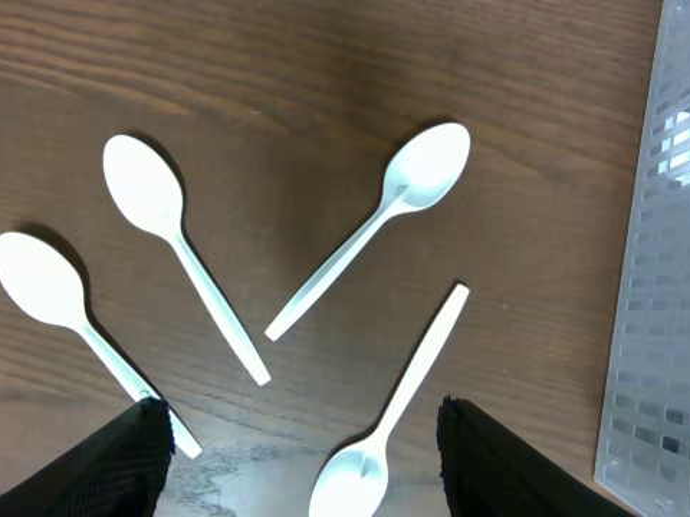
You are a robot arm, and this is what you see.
| the white plastic spoon near x=144, y=187 sideways correction (cm; use signs: + is right) | -9.1 |
| left/right shift for the handle near x=214, y=300 (cm; use signs: + is right) | -5.0 |
| forward gap from the gripper tips along the gripper's axis to the white plastic spoon near x=144, y=187 (cm) | 19.4 |
| distance camera to the handle near x=214, y=300 (cm) | 27.7 |
